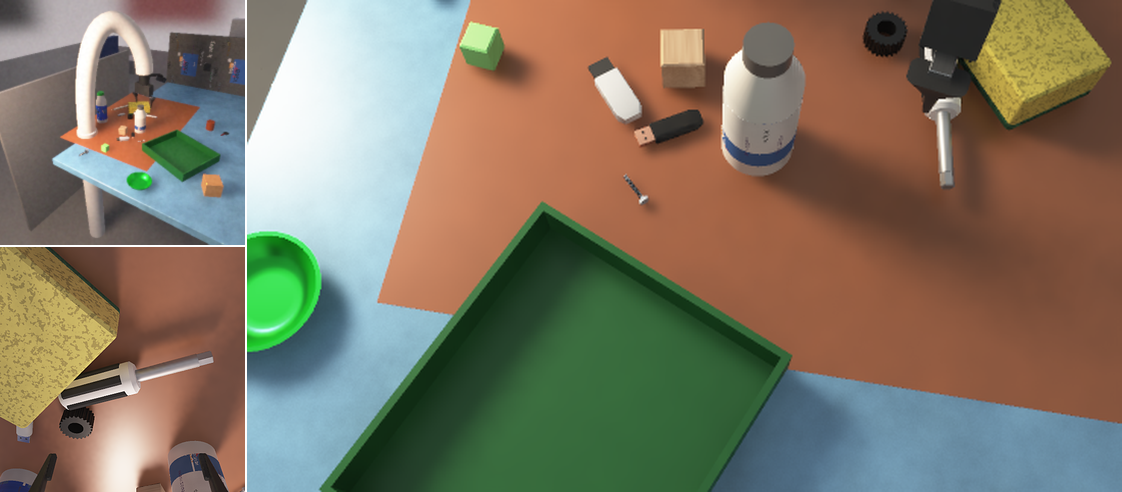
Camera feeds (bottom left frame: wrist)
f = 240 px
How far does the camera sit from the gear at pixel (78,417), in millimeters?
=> Roughly 205 mm from the viewpoint.
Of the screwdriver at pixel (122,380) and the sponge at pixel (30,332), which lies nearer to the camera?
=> The sponge sits closer.
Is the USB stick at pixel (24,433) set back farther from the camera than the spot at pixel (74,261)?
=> yes
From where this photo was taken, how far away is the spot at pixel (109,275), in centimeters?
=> It's roughly 15.2 cm from the lens.
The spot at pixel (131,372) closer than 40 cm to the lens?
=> yes
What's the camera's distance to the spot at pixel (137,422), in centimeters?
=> It's about 22.6 cm away.
